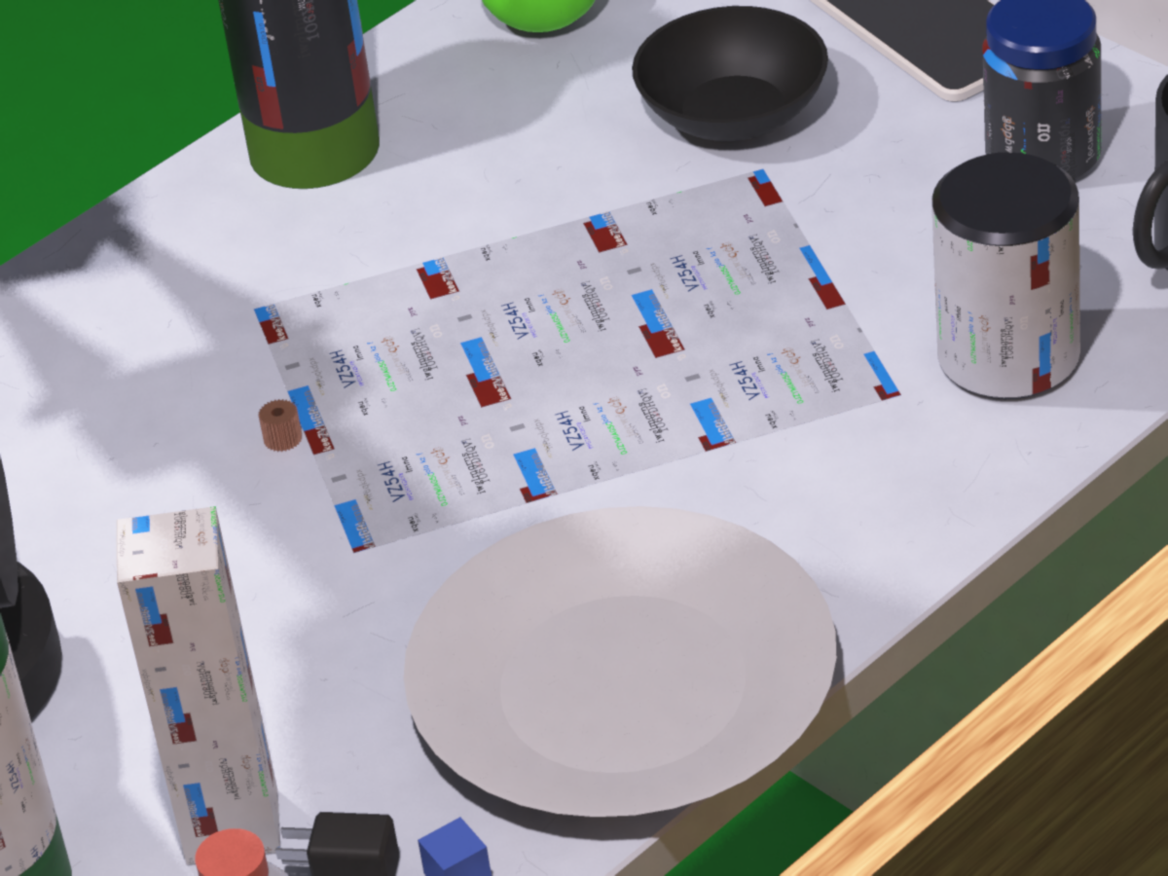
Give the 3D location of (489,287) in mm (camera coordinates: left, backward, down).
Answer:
(52, -2008, -82)

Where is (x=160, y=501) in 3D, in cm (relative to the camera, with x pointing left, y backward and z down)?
(21.9, -190.4, 3.3)

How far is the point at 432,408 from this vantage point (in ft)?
6.36

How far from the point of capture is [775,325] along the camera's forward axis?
1.96 metres

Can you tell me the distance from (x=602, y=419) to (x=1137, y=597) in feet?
2.63

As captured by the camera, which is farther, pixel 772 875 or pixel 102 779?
pixel 772 875

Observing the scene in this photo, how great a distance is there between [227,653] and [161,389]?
14.65 inches

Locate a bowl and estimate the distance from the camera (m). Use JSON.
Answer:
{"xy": [730, 71], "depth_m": 2.126}

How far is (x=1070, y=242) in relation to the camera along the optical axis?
184.7 cm

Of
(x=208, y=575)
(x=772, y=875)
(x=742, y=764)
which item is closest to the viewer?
(x=208, y=575)

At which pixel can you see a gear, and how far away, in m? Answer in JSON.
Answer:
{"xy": [280, 425], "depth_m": 1.912}

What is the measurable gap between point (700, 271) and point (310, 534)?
0.911ft

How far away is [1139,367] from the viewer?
191.0 cm

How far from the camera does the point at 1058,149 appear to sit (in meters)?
2.00

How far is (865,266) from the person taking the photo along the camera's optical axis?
1992mm

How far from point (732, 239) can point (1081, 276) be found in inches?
7.60

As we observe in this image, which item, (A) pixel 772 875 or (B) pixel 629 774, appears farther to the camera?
(A) pixel 772 875

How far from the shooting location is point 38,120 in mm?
3591

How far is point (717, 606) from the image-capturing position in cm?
179.9
